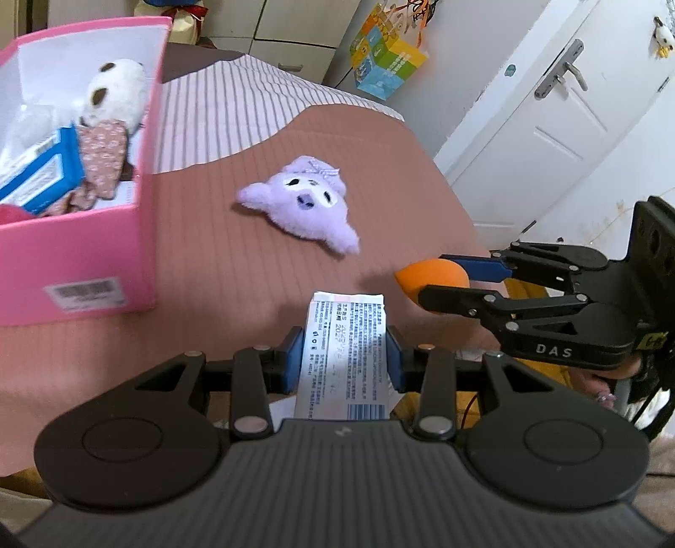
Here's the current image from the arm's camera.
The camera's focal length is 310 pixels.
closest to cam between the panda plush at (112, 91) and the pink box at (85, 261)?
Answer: The pink box.
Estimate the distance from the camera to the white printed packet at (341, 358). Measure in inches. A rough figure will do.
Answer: About 5 inches.
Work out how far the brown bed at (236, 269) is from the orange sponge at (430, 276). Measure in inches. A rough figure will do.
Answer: About 6 inches.
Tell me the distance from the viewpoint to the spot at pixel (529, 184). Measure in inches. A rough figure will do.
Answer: About 42 inches.
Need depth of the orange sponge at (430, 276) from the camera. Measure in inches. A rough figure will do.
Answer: About 8 inches.
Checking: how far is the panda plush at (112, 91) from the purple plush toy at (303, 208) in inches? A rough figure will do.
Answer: About 9 inches.
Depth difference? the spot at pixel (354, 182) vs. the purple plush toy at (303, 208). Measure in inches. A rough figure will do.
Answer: About 4 inches.
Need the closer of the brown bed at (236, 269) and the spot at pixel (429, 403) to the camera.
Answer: The spot at pixel (429, 403).
